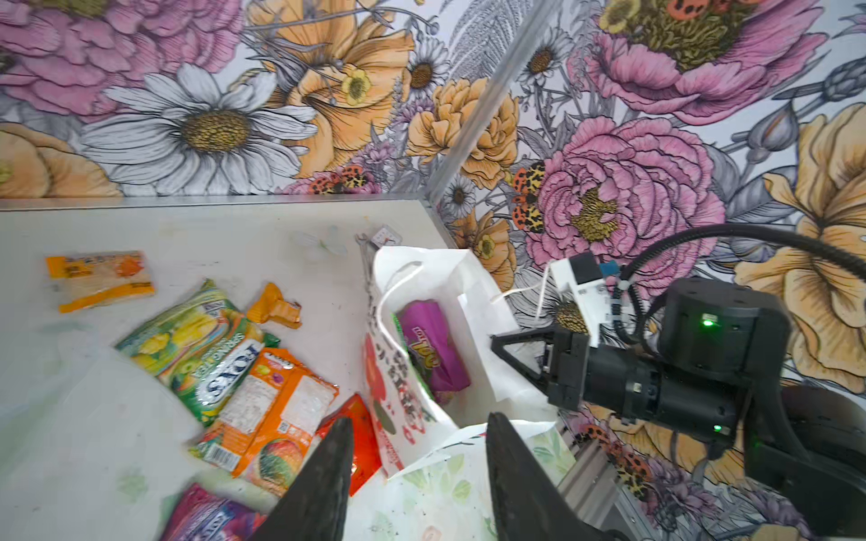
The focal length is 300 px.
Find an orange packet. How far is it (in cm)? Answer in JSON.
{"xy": [276, 412], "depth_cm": 41.5}
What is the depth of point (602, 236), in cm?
62.2
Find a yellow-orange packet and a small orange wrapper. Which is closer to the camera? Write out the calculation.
Yellow-orange packet: at (100, 278), depth: about 41.7 cm
Small orange wrapper: at (274, 306), depth: about 50.9 cm
Comparison: 41.7 < 50.9
Closer to the camera: yellow-orange packet
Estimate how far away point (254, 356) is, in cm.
45.0
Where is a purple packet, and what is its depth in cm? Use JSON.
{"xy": [433, 346], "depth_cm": 43.3}
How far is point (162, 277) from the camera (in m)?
0.474
